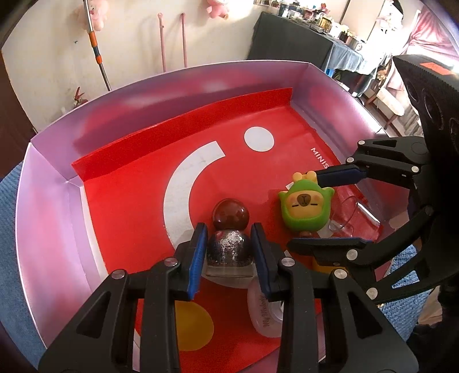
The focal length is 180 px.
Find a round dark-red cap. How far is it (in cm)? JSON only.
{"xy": [230, 213], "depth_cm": 11.7}
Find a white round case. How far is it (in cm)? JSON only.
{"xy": [265, 312], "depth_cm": 8.5}
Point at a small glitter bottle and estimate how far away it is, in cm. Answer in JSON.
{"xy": [229, 250], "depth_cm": 10.2}
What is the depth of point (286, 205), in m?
0.129
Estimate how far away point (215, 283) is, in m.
0.112
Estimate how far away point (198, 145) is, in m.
0.164
